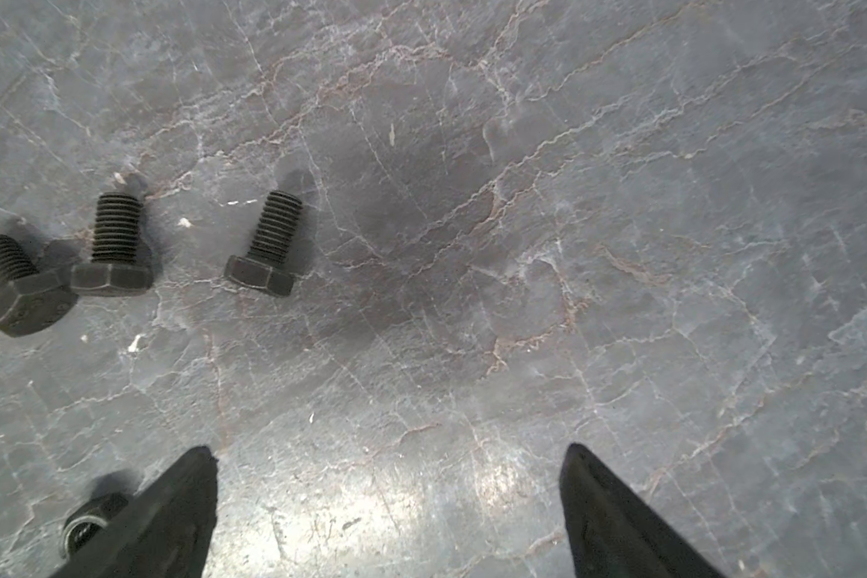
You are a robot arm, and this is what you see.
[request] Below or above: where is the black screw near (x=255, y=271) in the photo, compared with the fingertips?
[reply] above
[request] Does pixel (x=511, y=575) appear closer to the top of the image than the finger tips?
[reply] no
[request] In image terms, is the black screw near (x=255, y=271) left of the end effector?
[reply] yes
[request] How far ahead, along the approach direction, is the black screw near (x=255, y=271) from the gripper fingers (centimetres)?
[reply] 5.5
